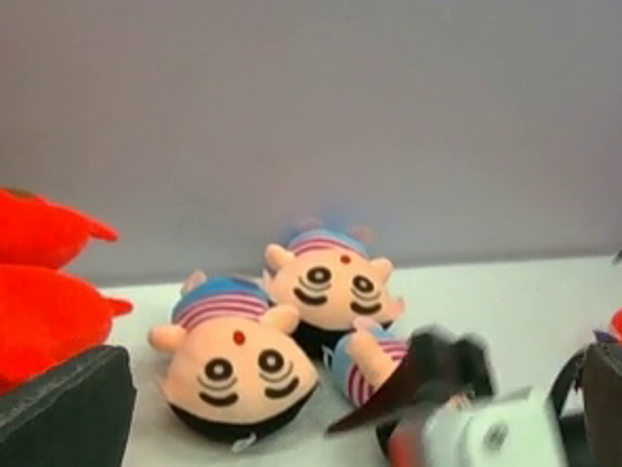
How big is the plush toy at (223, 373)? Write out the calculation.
Physical size ≈ 13.5 cm
Opposite edges: (187, 425), (272, 304)
Size in pixels = √((272 - 187)² + (425 - 304)²) = 148 px
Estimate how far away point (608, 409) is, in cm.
13.3
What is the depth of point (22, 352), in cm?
46.1
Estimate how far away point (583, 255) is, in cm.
111.9
